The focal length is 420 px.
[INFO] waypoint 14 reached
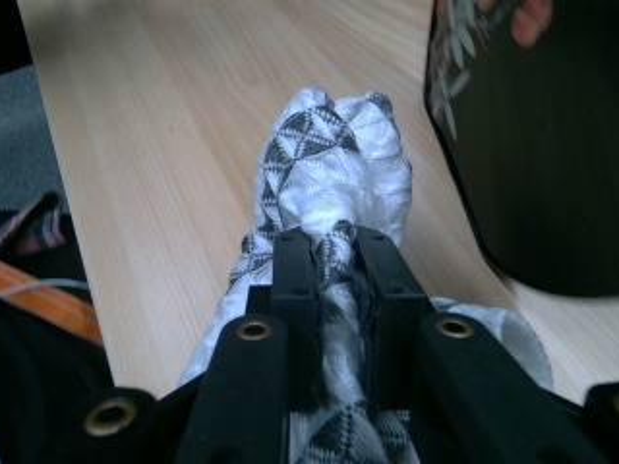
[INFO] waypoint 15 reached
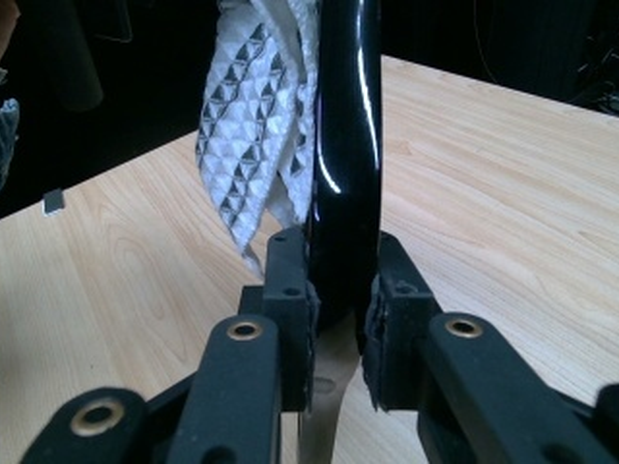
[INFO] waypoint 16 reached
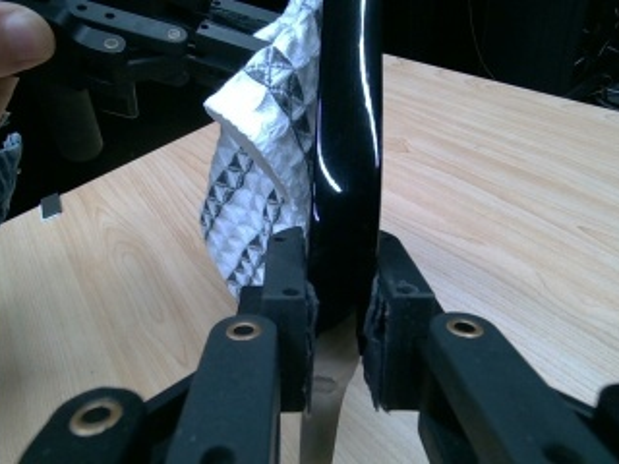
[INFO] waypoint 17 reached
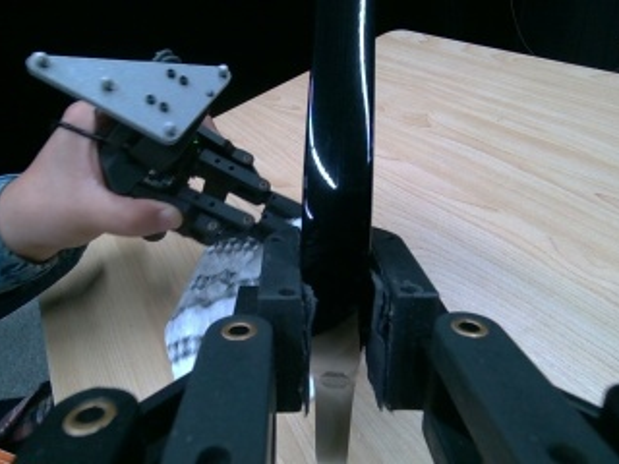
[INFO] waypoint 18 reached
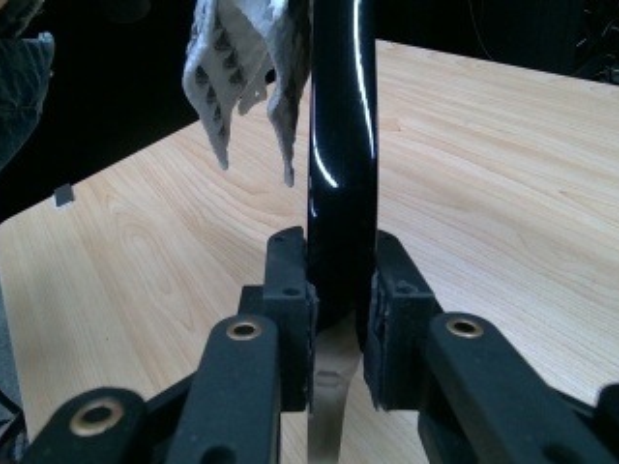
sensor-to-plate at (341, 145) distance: 8.2 cm.
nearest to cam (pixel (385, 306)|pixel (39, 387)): Pixel (385, 306).
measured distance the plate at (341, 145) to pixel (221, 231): 32.0 cm.
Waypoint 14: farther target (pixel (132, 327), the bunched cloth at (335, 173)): Pixel (132, 327).
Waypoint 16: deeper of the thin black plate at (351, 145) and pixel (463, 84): Pixel (463, 84).
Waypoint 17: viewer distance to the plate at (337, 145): 8.2 cm.
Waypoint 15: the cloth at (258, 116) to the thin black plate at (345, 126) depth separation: 10.5 cm.
